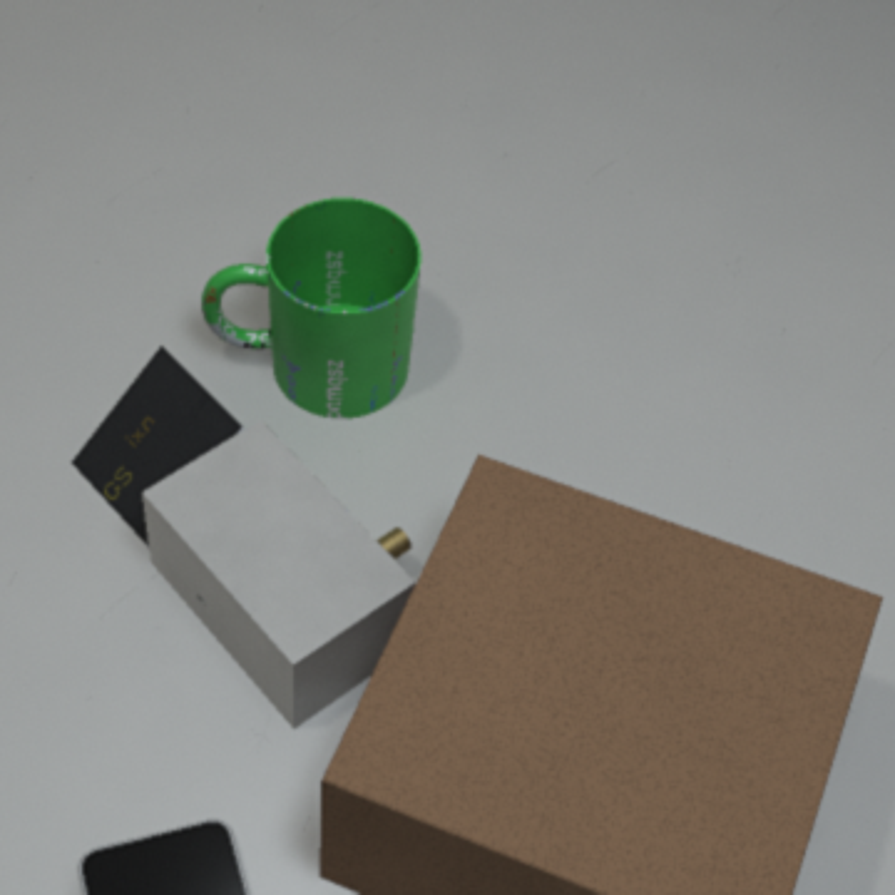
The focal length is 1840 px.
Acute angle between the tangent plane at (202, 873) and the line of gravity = 90 degrees
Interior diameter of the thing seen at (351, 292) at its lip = 2.8 inches
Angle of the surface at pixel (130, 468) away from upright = 53 degrees
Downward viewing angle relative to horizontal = 54 degrees
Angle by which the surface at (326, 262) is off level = 89 degrees
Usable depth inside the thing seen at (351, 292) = 3.0 inches
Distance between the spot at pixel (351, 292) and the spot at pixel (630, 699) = 12.2 inches
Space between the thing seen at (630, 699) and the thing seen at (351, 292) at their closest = 4.0 inches
